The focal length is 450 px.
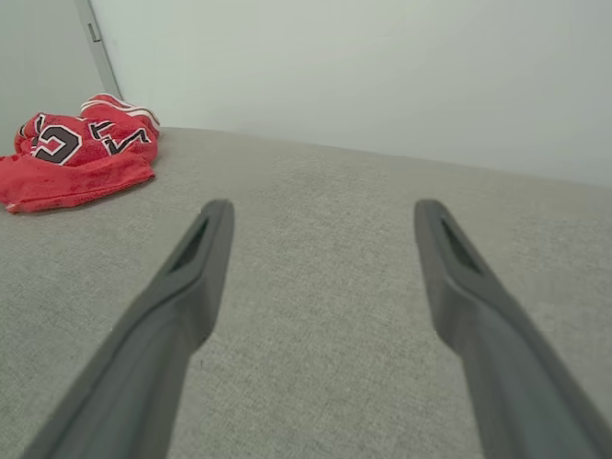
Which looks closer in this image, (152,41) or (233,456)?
(233,456)

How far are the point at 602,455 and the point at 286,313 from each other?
0.228 m

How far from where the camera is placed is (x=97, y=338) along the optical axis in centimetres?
28.5

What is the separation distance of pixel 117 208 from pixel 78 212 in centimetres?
3.8

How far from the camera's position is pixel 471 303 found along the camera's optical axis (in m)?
0.079

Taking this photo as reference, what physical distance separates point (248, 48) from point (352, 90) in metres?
0.197

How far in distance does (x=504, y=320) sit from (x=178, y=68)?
86.7 centimetres

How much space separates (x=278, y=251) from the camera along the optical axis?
332mm

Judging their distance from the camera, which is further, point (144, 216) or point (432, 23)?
point (432, 23)

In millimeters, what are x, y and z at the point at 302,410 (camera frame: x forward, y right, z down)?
(227, -2, 88)

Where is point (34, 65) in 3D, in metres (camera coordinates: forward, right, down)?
(0.819, -0.511, -0.308)

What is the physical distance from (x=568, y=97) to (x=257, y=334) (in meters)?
0.459

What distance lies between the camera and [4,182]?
433 millimetres

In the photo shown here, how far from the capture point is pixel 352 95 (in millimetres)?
654

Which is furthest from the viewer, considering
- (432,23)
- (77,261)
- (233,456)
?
(432,23)

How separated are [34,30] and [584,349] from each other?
962 mm

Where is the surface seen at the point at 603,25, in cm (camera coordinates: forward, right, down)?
(44.5, 31.7, -21.7)

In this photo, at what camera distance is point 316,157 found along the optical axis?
0.485 m

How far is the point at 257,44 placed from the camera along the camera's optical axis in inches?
27.69

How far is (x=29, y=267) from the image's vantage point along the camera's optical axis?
35.8 cm

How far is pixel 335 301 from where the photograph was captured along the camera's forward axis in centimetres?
28.2

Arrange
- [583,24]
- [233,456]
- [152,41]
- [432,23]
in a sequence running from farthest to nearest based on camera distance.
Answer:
1. [152,41]
2. [432,23]
3. [583,24]
4. [233,456]
